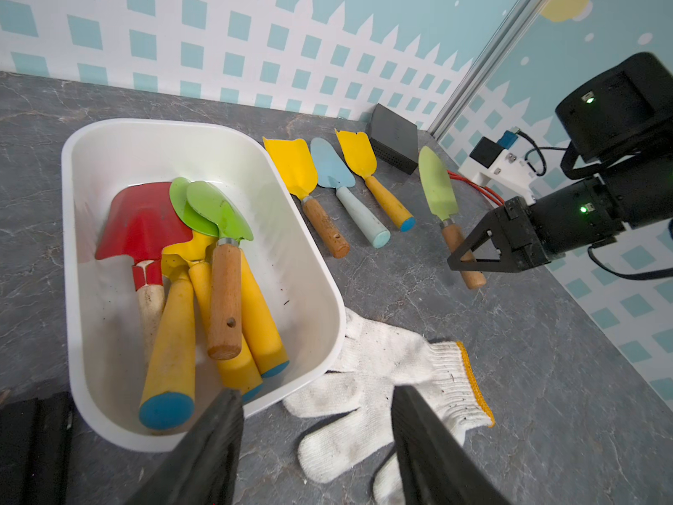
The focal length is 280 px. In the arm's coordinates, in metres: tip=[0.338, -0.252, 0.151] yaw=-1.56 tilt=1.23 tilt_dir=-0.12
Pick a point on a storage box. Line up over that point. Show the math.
Storage box: pixel (68, 219)
Spot straight below the gripper: (240, 461)
Gap right in the picture ~ -0.137 m
Gap up in the picture ~ 0.101 m
Picture right, in the arm's axes = (cos(yaw), sin(yaw)) = (cos(-1.56), sin(-1.56)) = (0.011, -1.000)
Picture up, in the arm's axes = (-sin(yaw), cos(yaw)) = (1.000, 0.011)
Move = gap right * picture right + gap up * picture up = -0.137 * (0.011, -1.000) + 0.101 * (1.000, 0.011) = (0.099, 0.138) m
Goal = tip + move = (0.338, -0.252) + (0.099, 0.138) = (0.437, -0.114) m
Length of the move = sqrt(0.099**2 + 0.138**2) = 0.170 m
Lined up before moving (within 0.02 m)? 0.170 >= 0.02, so no
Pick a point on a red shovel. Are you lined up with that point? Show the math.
Red shovel: pixel (143, 223)
Spot straight below the gripper: (240, 461)
Gap right in the picture ~ -0.110 m
Gap up in the picture ~ 0.140 m
Picture right, in the arm's axes = (cos(yaw), sin(yaw)) = (cos(-1.56), sin(-1.56)) = (0.011, -1.000)
Picture up, in the arm's axes = (-sin(yaw), cos(yaw)) = (1.000, 0.011)
Move = gap right * picture right + gap up * picture up = -0.110 * (0.011, -1.000) + 0.140 * (1.000, 0.011) = (0.139, 0.112) m
Goal = tip + move = (0.338, -0.252) + (0.139, 0.112) = (0.477, -0.140) m
Length of the move = sqrt(0.139**2 + 0.112**2) = 0.179 m
Lined up (within 0.02 m)? 0.179 >= 0.02, so no
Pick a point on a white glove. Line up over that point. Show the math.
White glove: pixel (387, 367)
Spot straight below the gripper: (240, 461)
Gap right in the picture ~ 0.125 m
Gap up in the picture ~ 0.074 m
Picture right, in the arm's axes = (cos(yaw), sin(yaw)) = (cos(-1.56), sin(-1.56)) = (0.011, -1.000)
Picture up, in the arm's axes = (-sin(yaw), cos(yaw)) = (1.000, 0.011)
Move = gap right * picture right + gap up * picture up = 0.125 * (0.011, -1.000) + 0.074 * (1.000, 0.011) = (0.075, -0.124) m
Goal = tip + move = (0.338, -0.252) + (0.075, -0.124) = (0.413, -0.376) m
Length of the move = sqrt(0.075**2 + (-0.124)**2) = 0.145 m
Lined up before moving (within 0.02 m)? 0.145 >= 0.02, so no
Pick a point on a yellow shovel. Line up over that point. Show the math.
Yellow shovel: pixel (357, 150)
Spot straight below the gripper: (240, 461)
Gap right in the picture ~ 0.119 m
Gap up in the picture ~ 0.398 m
Picture right, in the arm's axes = (cos(yaw), sin(yaw)) = (cos(-1.56), sin(-1.56)) = (0.011, -1.000)
Picture up, in the arm's axes = (-sin(yaw), cos(yaw)) = (1.000, 0.011)
Move = gap right * picture right + gap up * picture up = 0.119 * (0.011, -1.000) + 0.398 * (1.000, 0.011) = (0.399, -0.115) m
Goal = tip + move = (0.338, -0.252) + (0.399, -0.115) = (0.737, -0.367) m
Length of the move = sqrt(0.399**2 + (-0.115)**2) = 0.415 m
Lined up before moving (within 0.02 m)? 0.415 >= 0.02, so no
